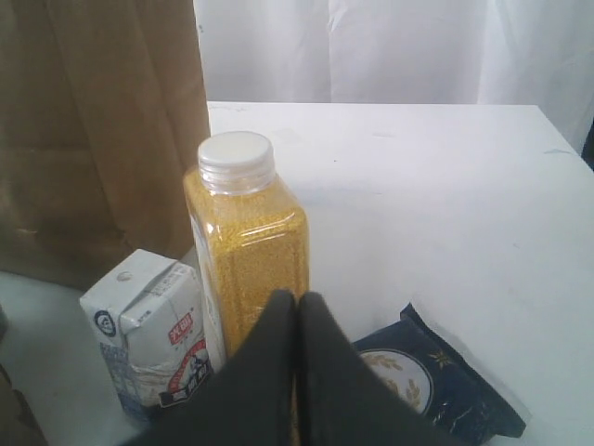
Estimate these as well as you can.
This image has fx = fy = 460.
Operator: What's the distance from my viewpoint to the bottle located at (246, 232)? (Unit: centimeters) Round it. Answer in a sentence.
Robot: In this image, the depth of the bottle located at (246, 232) is roughly 18 centimetres.
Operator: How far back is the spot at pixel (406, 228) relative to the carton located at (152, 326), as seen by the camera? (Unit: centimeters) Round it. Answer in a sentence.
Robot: The front-to-back separation from the carton located at (152, 326) back to the spot at pixel (406, 228) is 21 centimetres.
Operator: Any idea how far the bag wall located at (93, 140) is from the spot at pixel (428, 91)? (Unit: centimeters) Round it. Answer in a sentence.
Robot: The real-world distance between the bag wall located at (93, 140) and the spot at pixel (428, 91) is approximately 61 centimetres.
